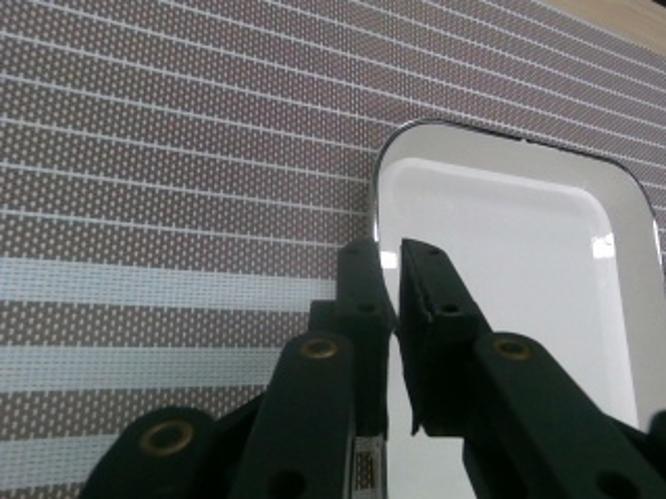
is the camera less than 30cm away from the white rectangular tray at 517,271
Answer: yes
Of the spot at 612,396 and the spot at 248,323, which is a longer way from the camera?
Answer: the spot at 612,396
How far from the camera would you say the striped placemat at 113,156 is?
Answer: 13.3cm
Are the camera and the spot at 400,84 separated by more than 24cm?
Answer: no
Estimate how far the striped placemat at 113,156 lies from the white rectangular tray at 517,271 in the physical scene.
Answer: 15.7cm
